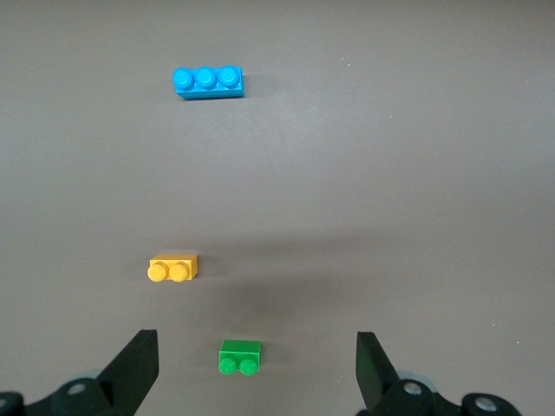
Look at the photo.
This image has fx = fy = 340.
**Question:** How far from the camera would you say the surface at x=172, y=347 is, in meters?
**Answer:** 0.56 m

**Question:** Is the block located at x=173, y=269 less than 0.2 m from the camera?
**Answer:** no

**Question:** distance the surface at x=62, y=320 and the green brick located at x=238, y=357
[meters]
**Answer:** 0.30 m

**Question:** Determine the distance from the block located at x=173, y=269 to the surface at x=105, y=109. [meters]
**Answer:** 0.27 m

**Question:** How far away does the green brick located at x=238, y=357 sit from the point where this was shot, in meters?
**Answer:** 0.52 m

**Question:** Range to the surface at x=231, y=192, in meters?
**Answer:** 0.53 m

